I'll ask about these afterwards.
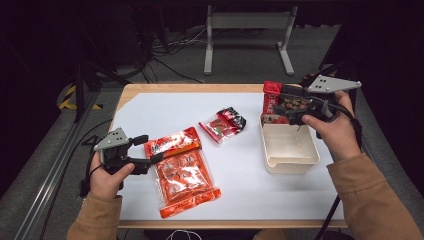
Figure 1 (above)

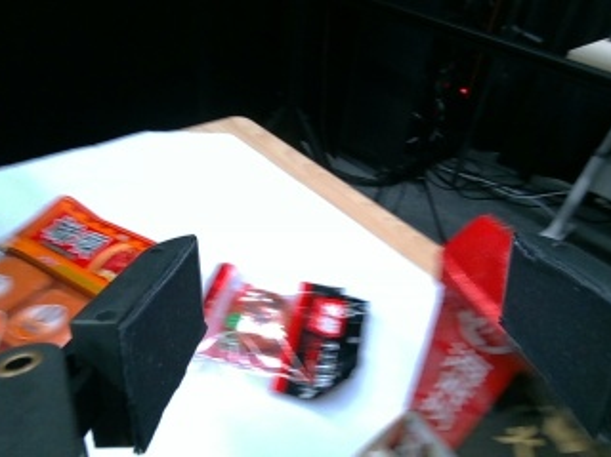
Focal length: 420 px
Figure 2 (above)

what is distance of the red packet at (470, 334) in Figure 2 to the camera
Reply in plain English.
Looks like 0.198 metres.
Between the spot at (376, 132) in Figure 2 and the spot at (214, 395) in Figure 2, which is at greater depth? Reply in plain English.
Looks like the spot at (376, 132) in Figure 2.
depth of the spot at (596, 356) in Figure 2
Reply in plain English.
Approximately 0.066 metres.
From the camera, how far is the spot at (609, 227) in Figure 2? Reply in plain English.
Close to 1.716 metres.
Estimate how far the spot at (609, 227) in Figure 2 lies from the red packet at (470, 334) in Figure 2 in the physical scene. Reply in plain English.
Roughly 1.946 metres.
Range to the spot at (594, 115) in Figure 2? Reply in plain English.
That's 1.723 metres.
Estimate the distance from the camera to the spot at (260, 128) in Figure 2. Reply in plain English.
Roughly 0.719 metres from the viewpoint.
